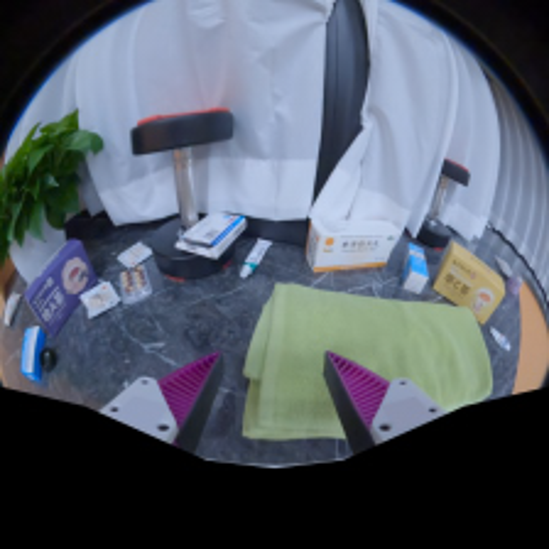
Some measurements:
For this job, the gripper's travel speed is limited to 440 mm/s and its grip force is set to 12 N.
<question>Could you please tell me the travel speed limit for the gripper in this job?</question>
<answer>The gripper's travel speed is limited to 440 mm/s.</answer>
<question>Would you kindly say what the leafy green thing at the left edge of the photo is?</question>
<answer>It is a plant.</answer>
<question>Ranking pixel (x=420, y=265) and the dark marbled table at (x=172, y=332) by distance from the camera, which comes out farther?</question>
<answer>pixel (x=420, y=265)</answer>
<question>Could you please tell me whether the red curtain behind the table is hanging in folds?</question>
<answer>The curtain does hang in folds, but it is white rather than red.</answer>
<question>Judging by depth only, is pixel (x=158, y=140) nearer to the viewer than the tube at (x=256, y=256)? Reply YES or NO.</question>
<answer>YES</answer>
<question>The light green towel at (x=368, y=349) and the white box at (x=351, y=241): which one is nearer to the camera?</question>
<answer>the light green towel</answer>
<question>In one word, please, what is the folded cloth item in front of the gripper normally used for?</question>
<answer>Drying</answer>
